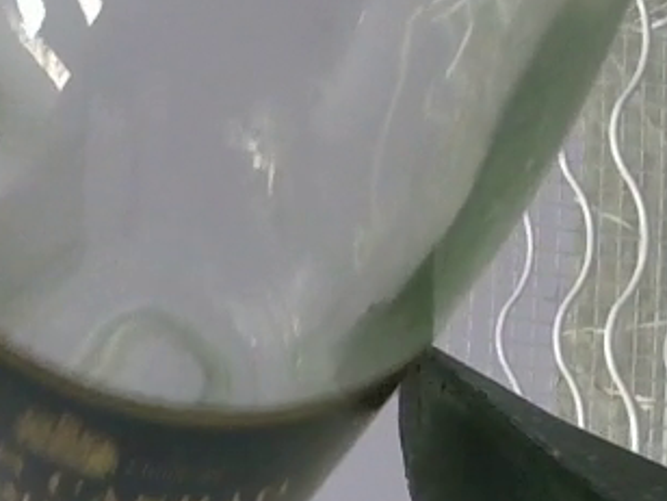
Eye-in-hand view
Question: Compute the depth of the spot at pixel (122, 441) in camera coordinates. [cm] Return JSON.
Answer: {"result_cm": 12.3}

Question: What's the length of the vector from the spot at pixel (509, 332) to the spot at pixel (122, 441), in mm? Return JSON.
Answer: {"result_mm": 564}

